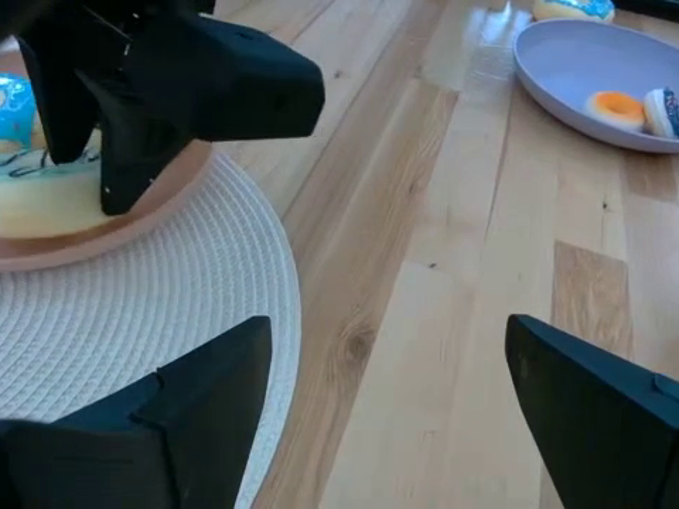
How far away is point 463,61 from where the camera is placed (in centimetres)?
42.5

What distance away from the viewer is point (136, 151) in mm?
184

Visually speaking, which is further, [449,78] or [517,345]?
[449,78]

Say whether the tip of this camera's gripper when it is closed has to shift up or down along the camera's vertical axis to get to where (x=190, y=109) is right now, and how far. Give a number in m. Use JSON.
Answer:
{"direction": "up", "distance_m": 0.063}

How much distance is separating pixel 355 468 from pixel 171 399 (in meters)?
0.145

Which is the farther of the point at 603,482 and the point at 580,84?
the point at 580,84

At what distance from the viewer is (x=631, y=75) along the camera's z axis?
0.429 meters

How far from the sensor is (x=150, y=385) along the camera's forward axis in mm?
71

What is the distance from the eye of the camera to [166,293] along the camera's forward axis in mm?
232

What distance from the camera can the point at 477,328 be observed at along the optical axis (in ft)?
0.786

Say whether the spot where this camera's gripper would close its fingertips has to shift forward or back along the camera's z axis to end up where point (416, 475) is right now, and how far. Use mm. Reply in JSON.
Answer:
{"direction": "forward", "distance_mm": 81}

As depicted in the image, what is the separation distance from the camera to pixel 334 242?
268mm

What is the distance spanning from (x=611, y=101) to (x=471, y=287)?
22.8 cm

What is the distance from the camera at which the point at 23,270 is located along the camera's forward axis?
0.231 metres

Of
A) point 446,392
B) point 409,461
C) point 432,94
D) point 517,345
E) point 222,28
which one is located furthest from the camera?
point 432,94

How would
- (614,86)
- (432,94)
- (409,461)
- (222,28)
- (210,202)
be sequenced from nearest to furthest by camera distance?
(222,28) < (409,461) < (210,202) < (432,94) < (614,86)

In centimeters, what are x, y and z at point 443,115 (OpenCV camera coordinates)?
(8.3, -11.1, 36.5)

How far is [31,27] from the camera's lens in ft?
0.609

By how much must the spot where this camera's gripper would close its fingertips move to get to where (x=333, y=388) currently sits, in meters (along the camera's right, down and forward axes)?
(-0.016, 0.041, 0.103)

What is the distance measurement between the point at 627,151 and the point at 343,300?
0.908 feet

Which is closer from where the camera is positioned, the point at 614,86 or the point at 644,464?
the point at 644,464

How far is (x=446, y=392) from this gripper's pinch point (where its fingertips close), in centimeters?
12.1

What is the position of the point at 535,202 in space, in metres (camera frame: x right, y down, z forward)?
(0.133, -0.035, 0.308)

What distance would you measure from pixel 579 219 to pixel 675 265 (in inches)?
2.51

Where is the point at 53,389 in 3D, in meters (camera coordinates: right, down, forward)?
(-0.122, 0.058, 0.197)

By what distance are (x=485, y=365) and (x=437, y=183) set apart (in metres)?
0.134

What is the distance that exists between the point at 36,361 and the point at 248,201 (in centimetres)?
13.5
